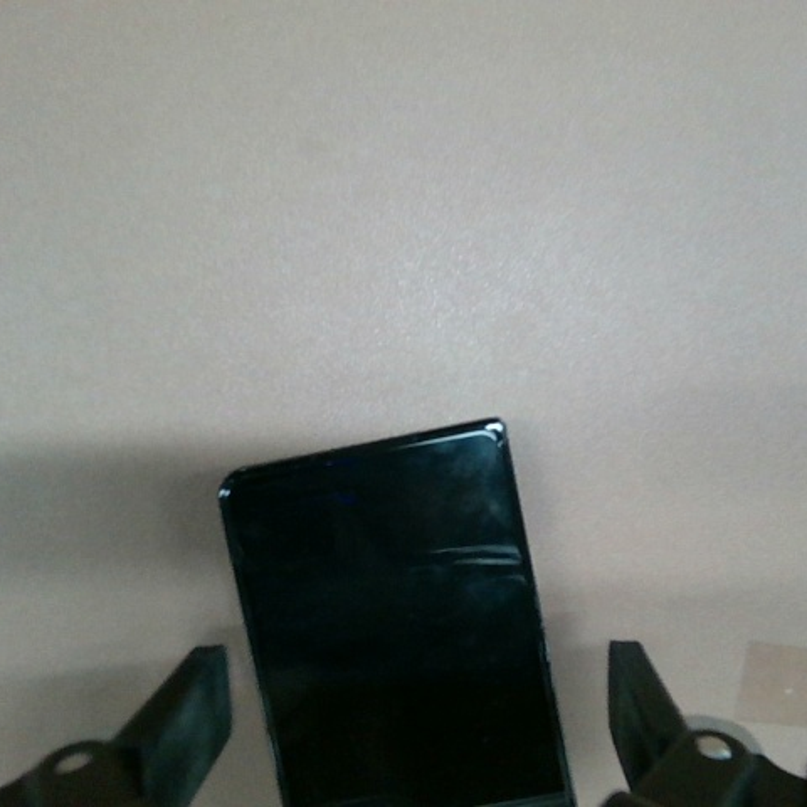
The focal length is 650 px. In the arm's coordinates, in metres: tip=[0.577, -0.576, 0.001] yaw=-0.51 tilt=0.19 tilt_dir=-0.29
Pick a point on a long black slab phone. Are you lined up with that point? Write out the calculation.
Long black slab phone: pixel (397, 622)
Going straight down, the gripper lands at: (421, 657)
Offset right in the image ≈ -0.006 m
Offset up in the image ≈ 0.014 m
Image right, in the arm's axes = (cos(yaw), sin(yaw)) = (cos(-0.51), sin(-0.51)) = (0.873, -0.488)
Image up, in the arm's axes = (-sin(yaw), cos(yaw)) = (0.488, 0.873)
Move = offset right × image right + offset up × image up = -0.006 × (0.873, -0.488) + 0.014 × (0.488, 0.873) = (0.002, 0.015) m
Target = tip + move = (0.577, -0.576) + (0.002, 0.015) = (0.579, -0.561) m
Length of the move = √(0.002² + 0.015²) = 0.015 m
Lined up (within 0.02 m)? 0.015 < 0.02, so yes
